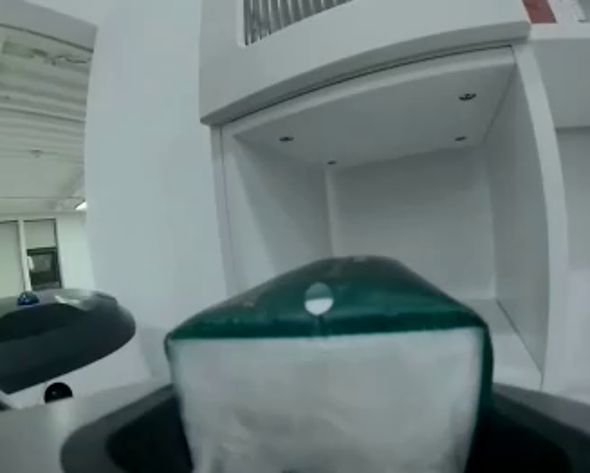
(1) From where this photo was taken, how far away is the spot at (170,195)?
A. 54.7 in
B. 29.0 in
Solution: B
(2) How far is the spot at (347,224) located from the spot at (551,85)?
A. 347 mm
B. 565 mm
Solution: A
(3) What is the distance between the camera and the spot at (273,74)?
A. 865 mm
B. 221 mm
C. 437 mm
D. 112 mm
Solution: B
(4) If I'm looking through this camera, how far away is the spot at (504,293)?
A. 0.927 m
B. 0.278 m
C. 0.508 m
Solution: B
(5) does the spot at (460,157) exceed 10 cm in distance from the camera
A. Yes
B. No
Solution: A
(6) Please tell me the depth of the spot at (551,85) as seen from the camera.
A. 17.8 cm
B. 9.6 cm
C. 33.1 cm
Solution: A
